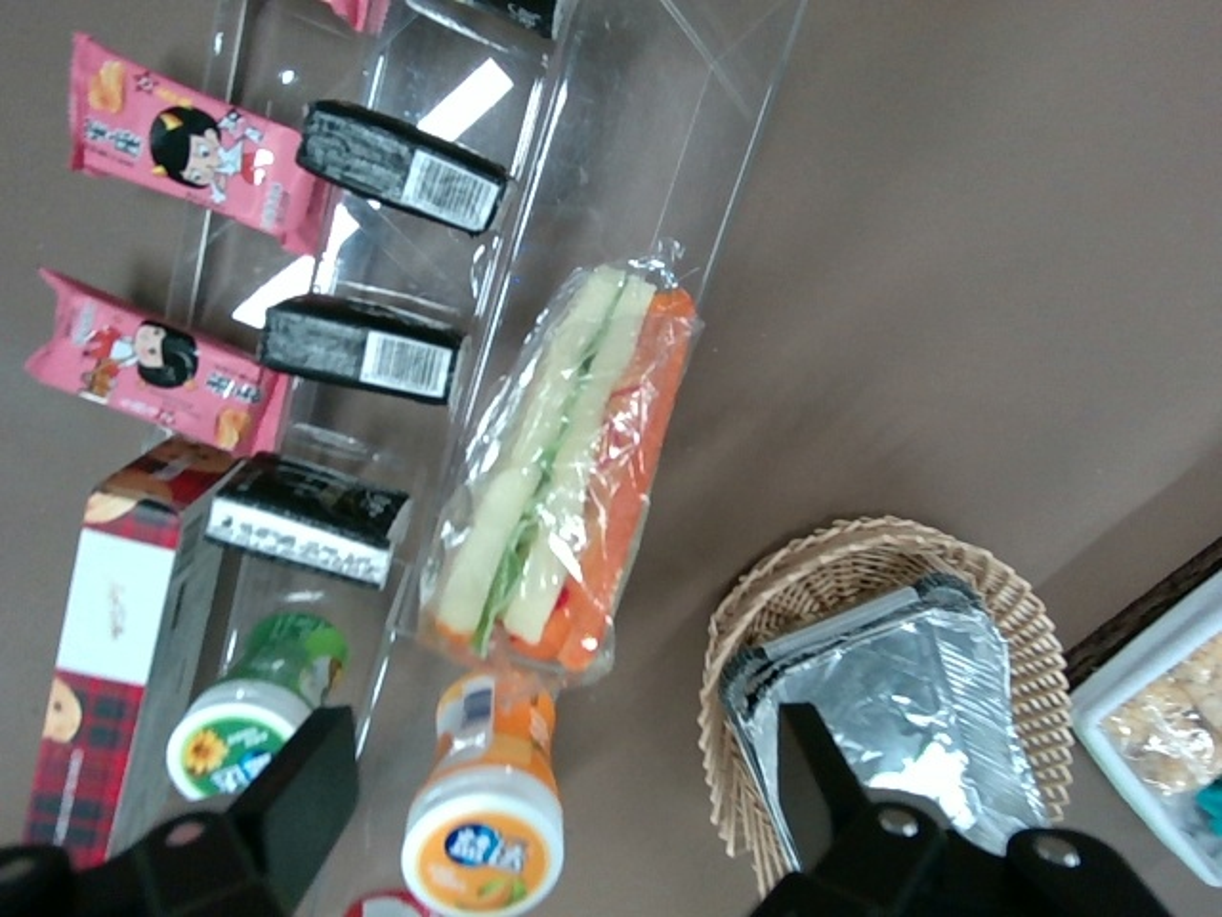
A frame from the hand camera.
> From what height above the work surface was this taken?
43.3 cm
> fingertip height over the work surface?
30.0 cm
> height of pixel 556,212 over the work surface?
0.0 cm
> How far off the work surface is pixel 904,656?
6.0 cm
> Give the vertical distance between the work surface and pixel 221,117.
6.8 cm
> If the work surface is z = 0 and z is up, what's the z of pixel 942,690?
5.5 cm
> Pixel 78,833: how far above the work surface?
11.1 cm
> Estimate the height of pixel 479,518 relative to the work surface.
23.3 cm
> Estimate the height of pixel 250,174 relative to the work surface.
6.8 cm
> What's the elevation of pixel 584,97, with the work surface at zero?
0.0 cm
